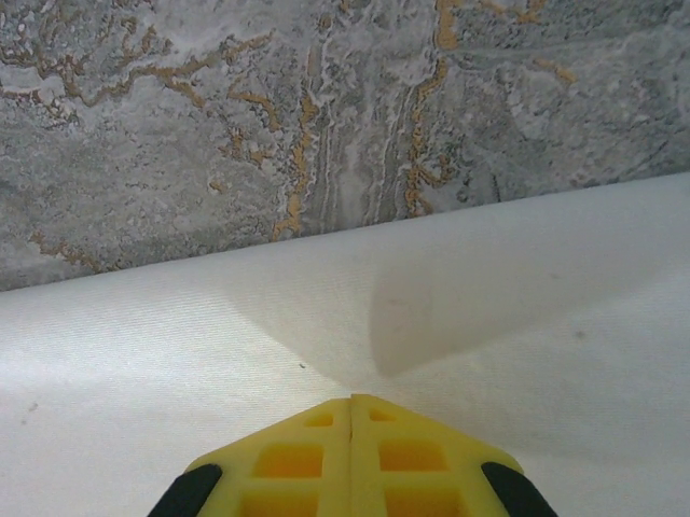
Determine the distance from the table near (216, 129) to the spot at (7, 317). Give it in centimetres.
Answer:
That's roughly 9.0 cm.
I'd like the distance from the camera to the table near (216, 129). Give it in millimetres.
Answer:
Its depth is about 100 mm.
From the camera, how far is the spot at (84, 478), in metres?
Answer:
About 0.126 m.
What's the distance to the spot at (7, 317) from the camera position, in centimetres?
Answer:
The depth is 12.6 cm.
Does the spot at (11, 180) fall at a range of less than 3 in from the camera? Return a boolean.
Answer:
False
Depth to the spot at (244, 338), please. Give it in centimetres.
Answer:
10.1 cm, roughly.
